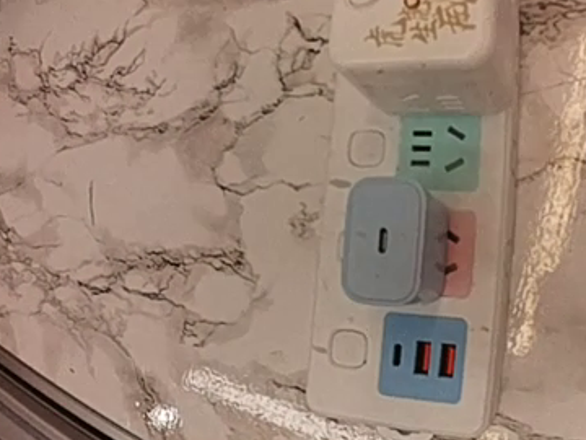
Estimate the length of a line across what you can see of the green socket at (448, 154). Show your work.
Real span ≈ 3.3 cm
Edge pixels: (399, 154), (479, 154)
Apparent span = 479 - 399 = 80 px
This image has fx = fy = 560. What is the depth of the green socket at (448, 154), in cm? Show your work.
Depth = focal length * real span / apparent span = 560 * 3.3 / 80 = 23.1 cm
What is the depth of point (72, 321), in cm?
31.4
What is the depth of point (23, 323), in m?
0.330
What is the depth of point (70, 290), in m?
0.318
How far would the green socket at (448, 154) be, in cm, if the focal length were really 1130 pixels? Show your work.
Depth = focal length * real span / apparent span = 1130 * 3.3 / 80 = 46.6 cm
